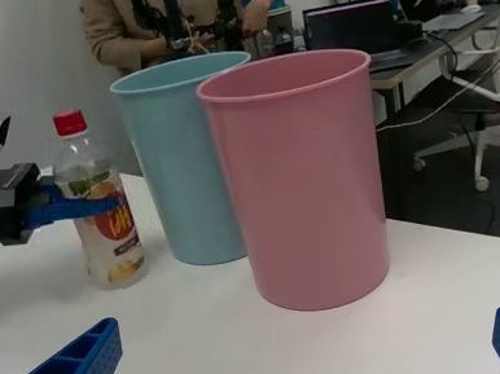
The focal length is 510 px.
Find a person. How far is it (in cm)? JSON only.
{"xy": [108, 8], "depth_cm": 152.5}
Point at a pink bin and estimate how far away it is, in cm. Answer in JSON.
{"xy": [305, 181], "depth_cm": 43.9}
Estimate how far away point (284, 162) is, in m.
0.431
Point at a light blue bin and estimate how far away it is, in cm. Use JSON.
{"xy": [187, 154], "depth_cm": 54.7}
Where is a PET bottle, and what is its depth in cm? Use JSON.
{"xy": [100, 212], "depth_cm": 55.9}
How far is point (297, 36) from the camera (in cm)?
204.6
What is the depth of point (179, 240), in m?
0.609
